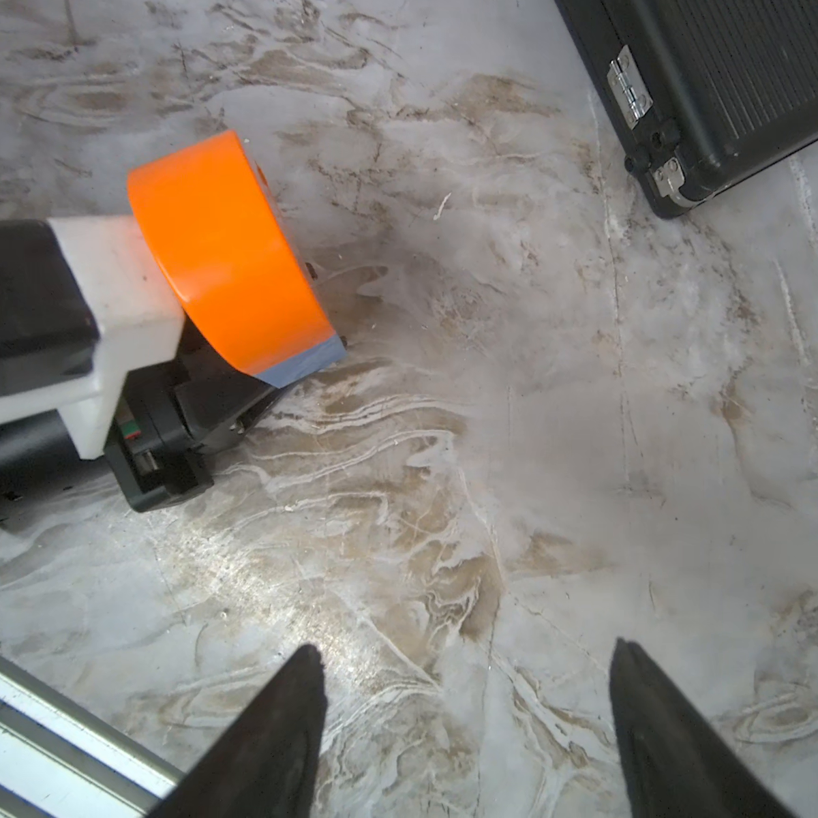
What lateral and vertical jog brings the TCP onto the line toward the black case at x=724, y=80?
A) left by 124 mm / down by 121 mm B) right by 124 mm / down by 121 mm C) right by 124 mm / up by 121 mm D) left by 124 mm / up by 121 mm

C) right by 124 mm / up by 121 mm

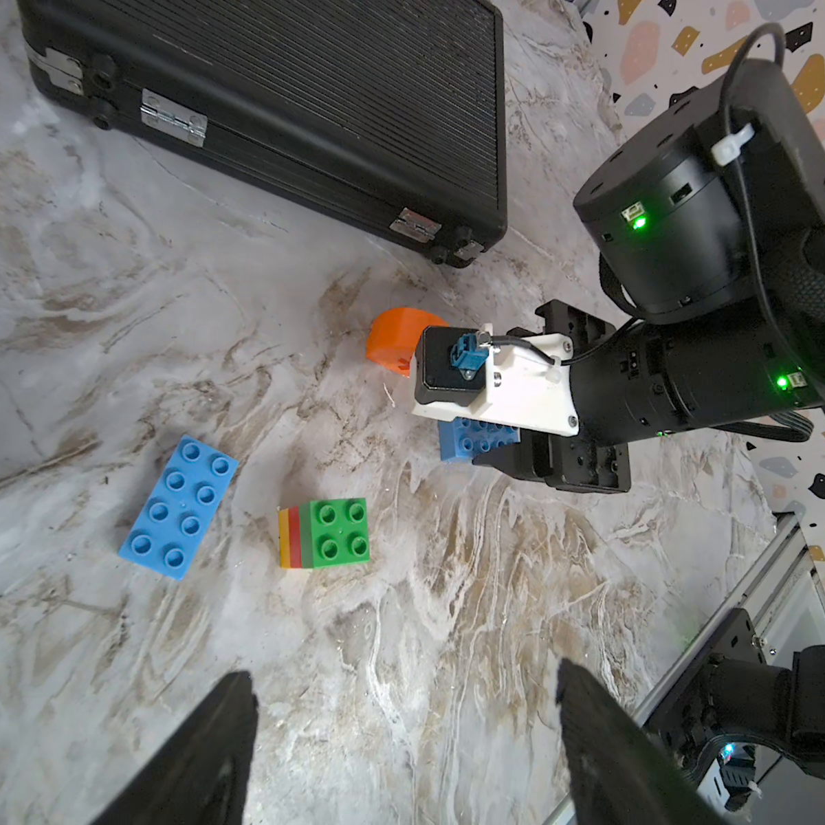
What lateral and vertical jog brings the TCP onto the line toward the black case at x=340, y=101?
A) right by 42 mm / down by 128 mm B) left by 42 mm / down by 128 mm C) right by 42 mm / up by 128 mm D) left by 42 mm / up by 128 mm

D) left by 42 mm / up by 128 mm

